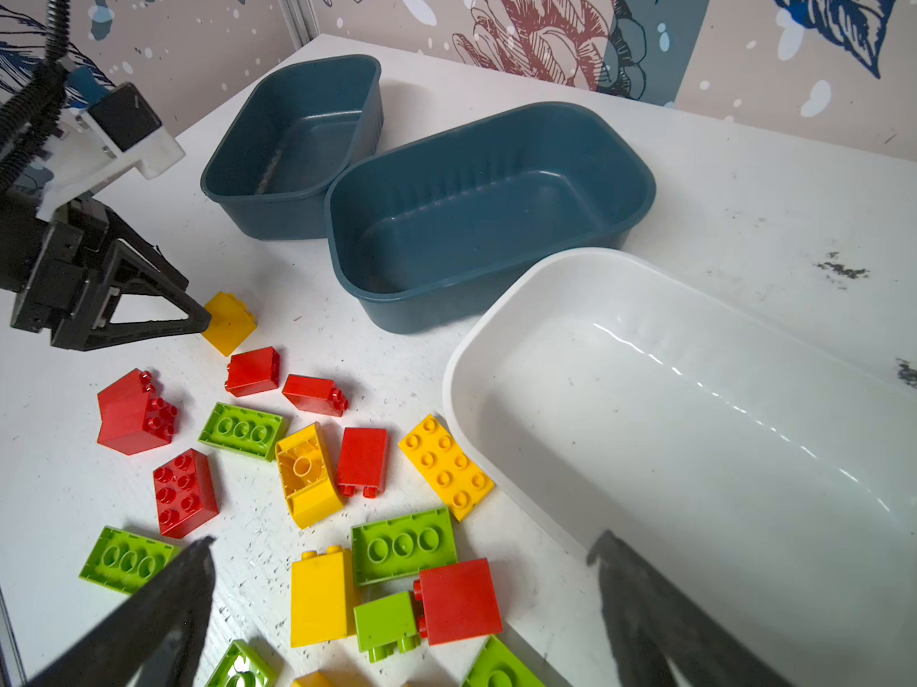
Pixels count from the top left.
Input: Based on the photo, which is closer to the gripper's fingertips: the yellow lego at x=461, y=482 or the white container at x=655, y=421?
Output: The yellow lego.
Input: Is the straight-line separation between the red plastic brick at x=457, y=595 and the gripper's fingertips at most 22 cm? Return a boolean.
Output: True
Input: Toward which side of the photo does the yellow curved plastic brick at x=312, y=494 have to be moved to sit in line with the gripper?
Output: Right.
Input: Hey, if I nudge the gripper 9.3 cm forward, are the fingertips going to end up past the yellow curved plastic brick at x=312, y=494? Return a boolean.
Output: False
